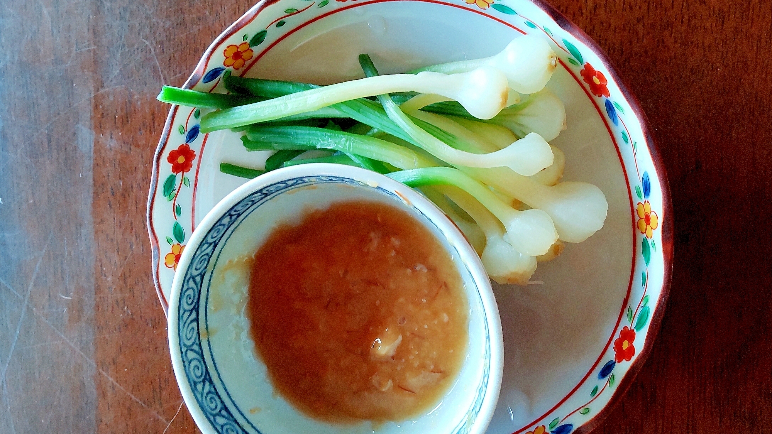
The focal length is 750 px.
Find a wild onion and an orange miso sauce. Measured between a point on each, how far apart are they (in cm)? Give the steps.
Wild onion: at (453, 87), depth ≈ 21.6 cm
Orange miso sauce: at (359, 313), depth ≈ 23.5 cm
Gap in the image plane ≈ 7.2 cm
Depth gap = 23.5 − 21.6 = 1.9 cm
Straight-line distance = √(gap in the image plane² + depth gap²) = √(7.2² + 1.9²) = 7.4 cm
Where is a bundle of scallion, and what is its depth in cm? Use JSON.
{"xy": [433, 144], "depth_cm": 22.0}
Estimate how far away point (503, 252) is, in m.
0.225
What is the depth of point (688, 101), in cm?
23.6
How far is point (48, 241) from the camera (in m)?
0.267
